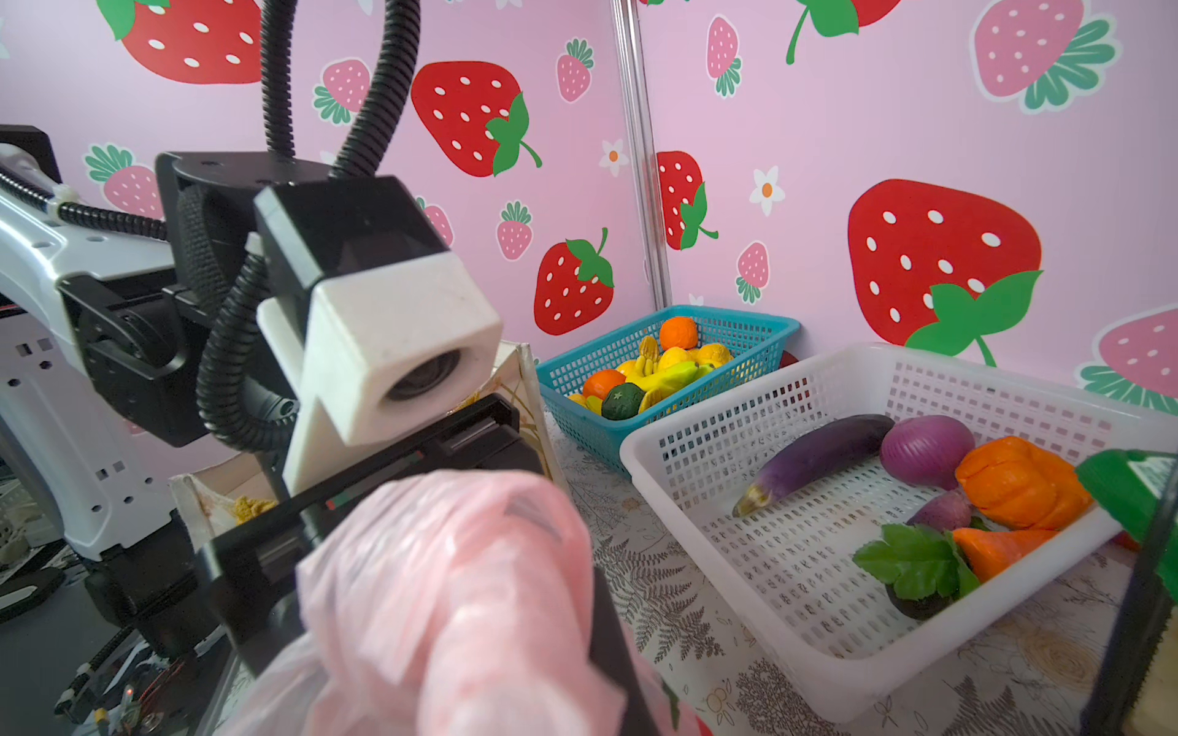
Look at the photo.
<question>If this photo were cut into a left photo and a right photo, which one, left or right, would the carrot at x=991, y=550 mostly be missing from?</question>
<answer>left</answer>
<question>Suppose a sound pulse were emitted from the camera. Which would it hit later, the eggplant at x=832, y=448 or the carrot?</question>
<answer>the eggplant</answer>
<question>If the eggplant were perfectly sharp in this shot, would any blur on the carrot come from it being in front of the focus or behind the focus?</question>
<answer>in front of the focus</answer>
